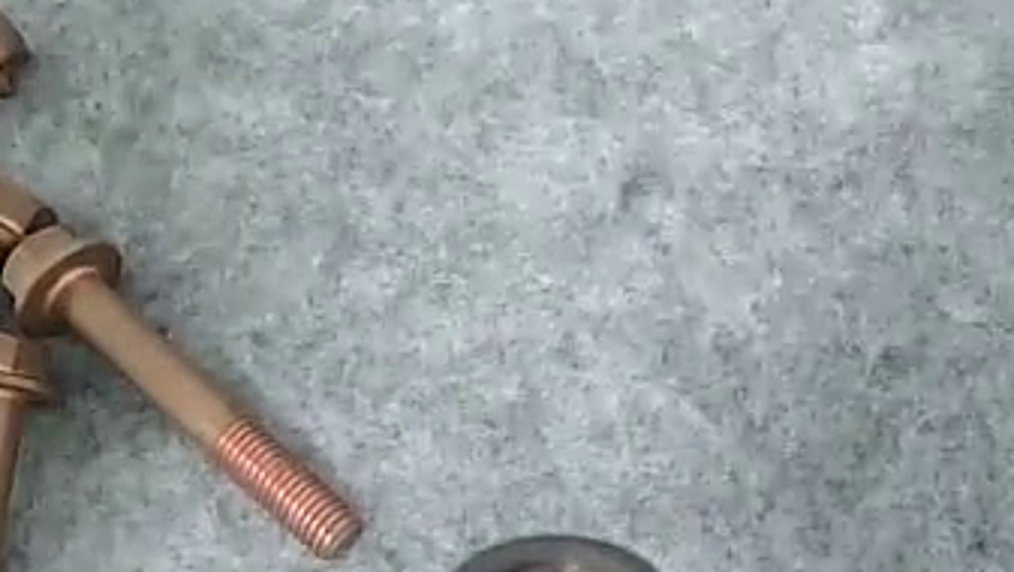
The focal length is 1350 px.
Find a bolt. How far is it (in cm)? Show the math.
Pixel: (55, 278)
Edge pixels: (16, 248), (350, 505)
Apparent size = sqrt((350 - 16)^2 + (505 - 248)^2) = 421 px
Physical size ≈ 7.1 cm
Depth = focal length * physical size / apparent size = 1350 * 7.1 / 421 = 22.8 cm
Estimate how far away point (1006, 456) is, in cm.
21.6
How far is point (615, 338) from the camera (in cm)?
22.9
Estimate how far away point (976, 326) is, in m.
0.22
